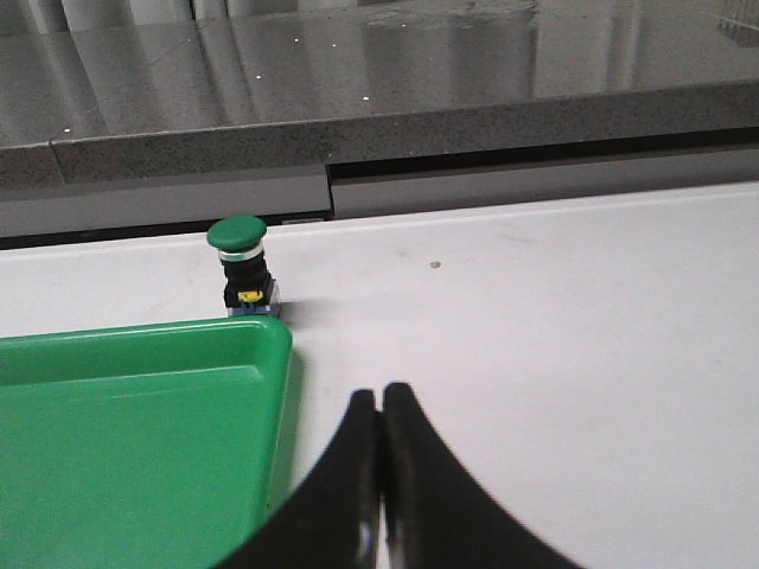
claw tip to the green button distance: 0.280 metres
